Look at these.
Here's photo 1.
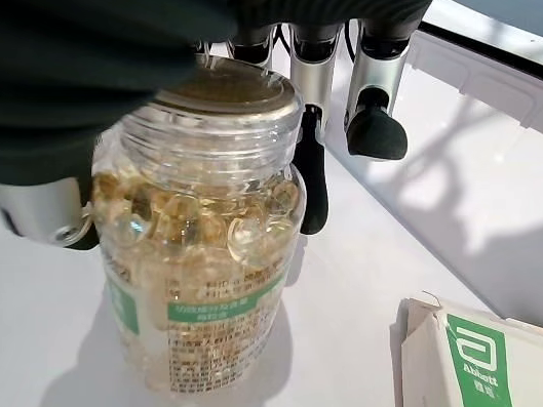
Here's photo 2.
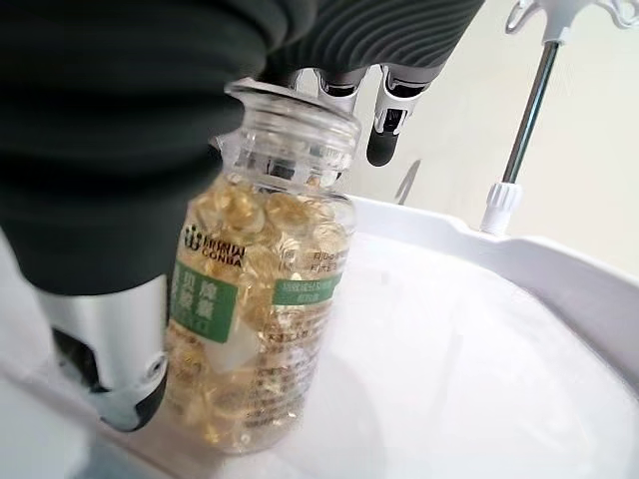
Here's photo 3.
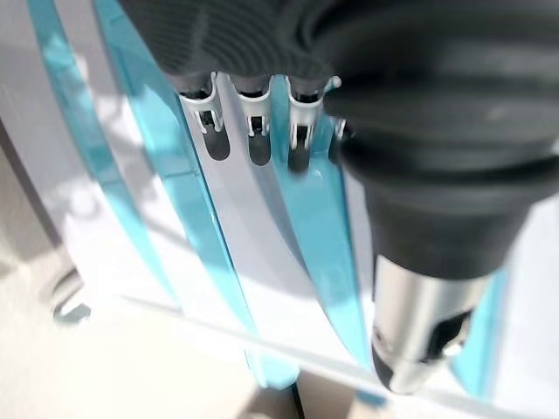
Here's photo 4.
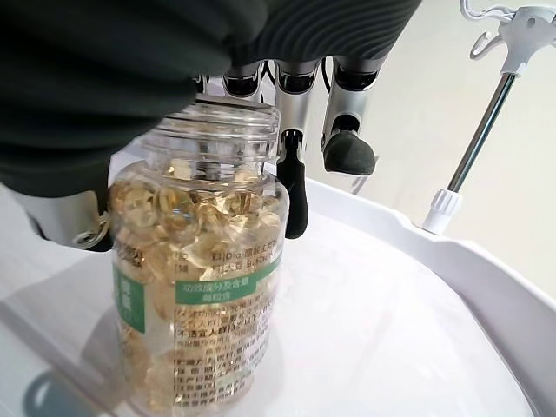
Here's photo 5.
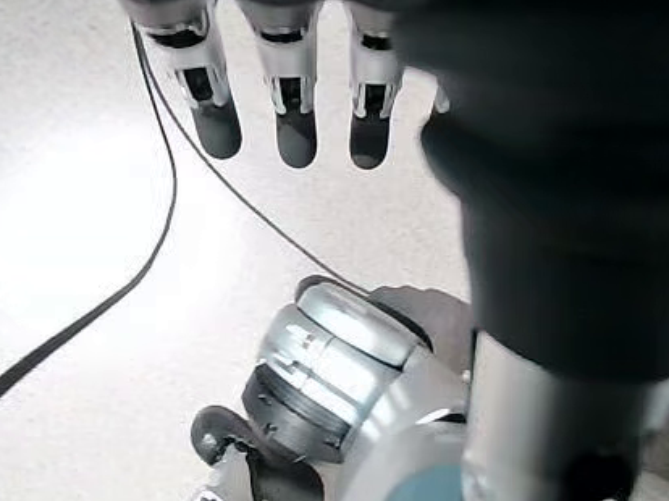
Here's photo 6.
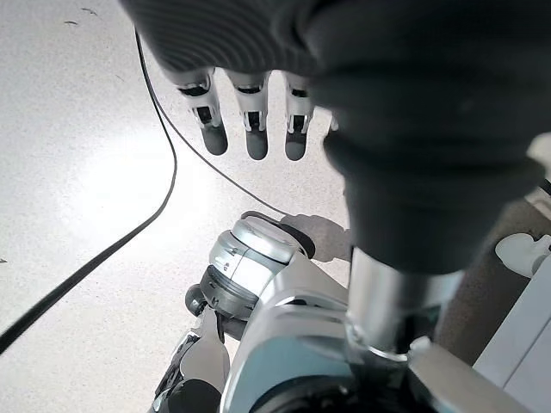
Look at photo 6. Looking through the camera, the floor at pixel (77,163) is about 0.61 metres away.
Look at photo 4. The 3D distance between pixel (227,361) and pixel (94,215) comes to 0.06 metres.
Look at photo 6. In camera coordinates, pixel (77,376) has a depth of 0.65 metres.
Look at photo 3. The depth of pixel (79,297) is 0.50 metres.
